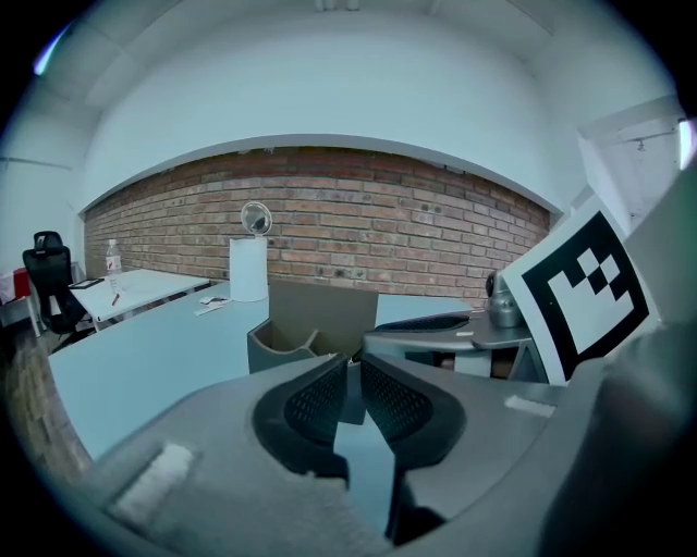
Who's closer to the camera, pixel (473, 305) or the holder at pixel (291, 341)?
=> holder at pixel (291, 341)
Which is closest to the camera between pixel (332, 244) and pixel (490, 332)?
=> pixel (490, 332)
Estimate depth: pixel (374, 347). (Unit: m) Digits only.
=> 0.120
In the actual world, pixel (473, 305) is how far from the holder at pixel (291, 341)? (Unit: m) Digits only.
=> 0.946
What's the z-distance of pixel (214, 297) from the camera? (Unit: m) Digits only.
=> 0.479
